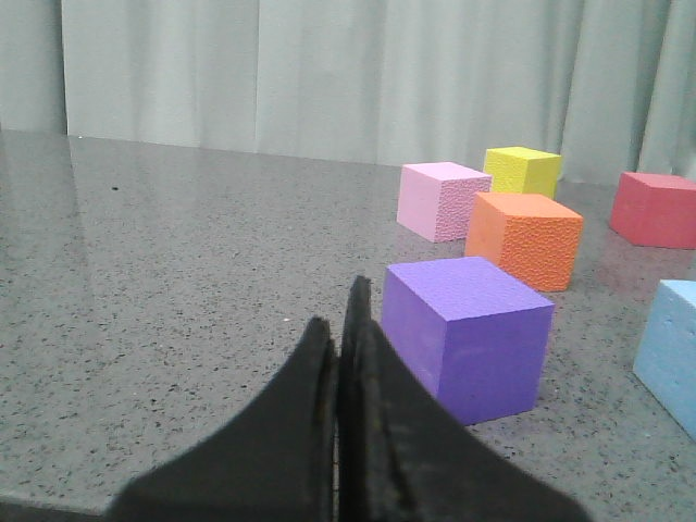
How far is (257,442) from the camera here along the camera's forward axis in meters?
0.069

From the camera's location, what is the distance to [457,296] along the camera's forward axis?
0.820 feet

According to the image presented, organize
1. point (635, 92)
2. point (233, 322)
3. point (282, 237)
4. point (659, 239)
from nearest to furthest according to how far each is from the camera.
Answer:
1. point (233, 322)
2. point (282, 237)
3. point (659, 239)
4. point (635, 92)

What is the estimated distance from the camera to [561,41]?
0.722m

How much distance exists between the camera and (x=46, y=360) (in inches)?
10.97

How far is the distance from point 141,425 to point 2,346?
0.355 feet

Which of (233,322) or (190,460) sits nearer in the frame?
(190,460)

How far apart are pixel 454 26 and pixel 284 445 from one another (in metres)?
0.741

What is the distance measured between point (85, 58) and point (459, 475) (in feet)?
2.847

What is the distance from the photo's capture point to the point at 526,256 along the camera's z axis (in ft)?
1.285

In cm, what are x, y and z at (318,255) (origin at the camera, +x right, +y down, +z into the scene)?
(-2.6, 1.5, 44.2)

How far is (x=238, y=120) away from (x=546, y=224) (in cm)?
53.4

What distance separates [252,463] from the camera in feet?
0.207

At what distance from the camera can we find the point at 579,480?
22.7cm

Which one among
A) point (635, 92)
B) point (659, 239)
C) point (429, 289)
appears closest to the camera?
point (429, 289)

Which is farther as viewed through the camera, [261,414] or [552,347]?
[552,347]

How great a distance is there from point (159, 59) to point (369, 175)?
35.2 centimetres

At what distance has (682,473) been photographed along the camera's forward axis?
0.768 ft

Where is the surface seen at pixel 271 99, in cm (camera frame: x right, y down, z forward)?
(-11.2, -19.8, 77.0)

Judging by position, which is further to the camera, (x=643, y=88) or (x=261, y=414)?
(x=643, y=88)

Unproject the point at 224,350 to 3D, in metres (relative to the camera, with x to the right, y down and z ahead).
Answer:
(-0.069, 0.064, 0.298)

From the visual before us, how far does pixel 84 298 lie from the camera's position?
1.129 feet

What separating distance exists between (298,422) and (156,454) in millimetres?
177
